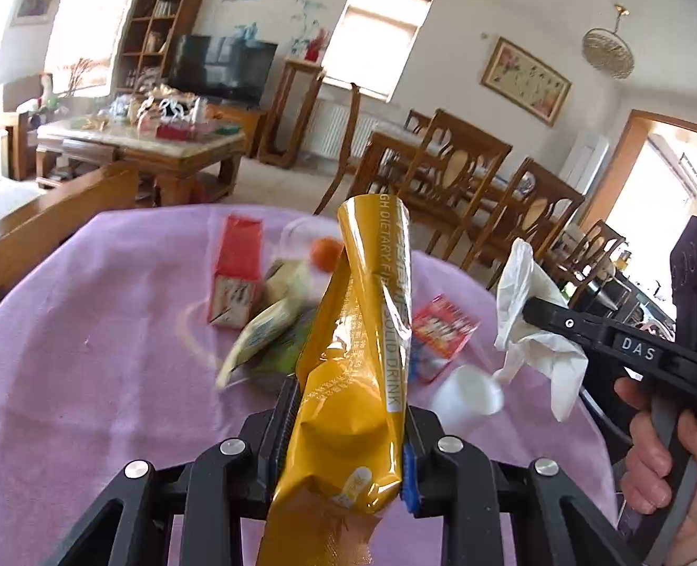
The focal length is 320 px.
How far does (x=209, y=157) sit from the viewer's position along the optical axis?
154.0cm

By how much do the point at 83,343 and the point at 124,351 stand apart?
0.106 ft

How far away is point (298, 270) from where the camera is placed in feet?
0.74

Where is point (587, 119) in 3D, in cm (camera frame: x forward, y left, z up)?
(259.5, -271.7, 193.2)

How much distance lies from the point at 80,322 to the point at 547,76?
13.125 feet

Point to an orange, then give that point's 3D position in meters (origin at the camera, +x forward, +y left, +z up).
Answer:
(326, 253), at (0.299, 0.020, 0.027)

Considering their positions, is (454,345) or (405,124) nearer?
(454,345)

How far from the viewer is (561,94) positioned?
2.54 m

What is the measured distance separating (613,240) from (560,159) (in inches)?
52.03

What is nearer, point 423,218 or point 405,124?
point 423,218

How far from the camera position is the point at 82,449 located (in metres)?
0.11

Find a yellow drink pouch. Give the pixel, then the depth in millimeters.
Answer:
(365, 334), 99 millimeters

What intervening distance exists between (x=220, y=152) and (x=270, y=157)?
4.288 ft

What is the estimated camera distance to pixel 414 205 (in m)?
1.68

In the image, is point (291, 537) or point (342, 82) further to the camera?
point (342, 82)

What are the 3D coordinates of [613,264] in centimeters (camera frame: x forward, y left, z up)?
(210.2, -227.7, 20.7)

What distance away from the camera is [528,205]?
1.55 metres

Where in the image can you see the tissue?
[558,362]

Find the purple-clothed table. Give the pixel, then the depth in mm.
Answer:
[87,355], 152 mm

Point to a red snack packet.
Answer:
(441,334)

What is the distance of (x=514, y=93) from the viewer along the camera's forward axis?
267.1 cm

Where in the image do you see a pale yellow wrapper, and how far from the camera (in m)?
(266, 324), 0.180 m

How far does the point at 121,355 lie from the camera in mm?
165
